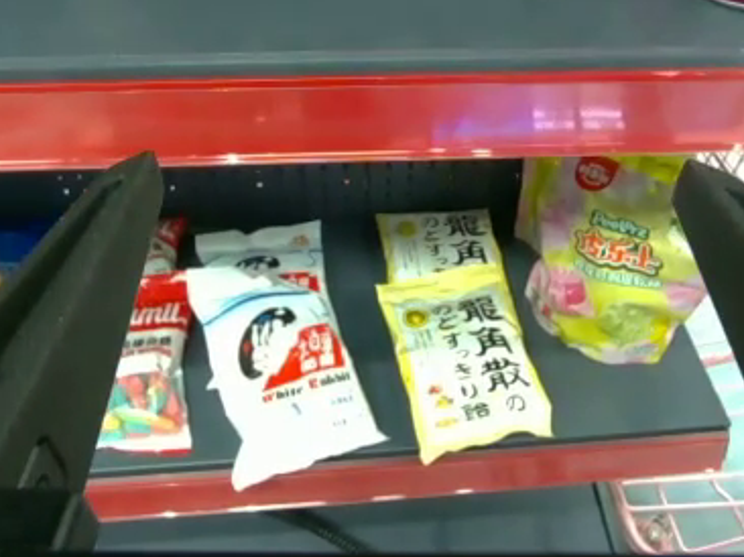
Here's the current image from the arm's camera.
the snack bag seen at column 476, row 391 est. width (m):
0.119
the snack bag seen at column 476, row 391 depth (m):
0.611
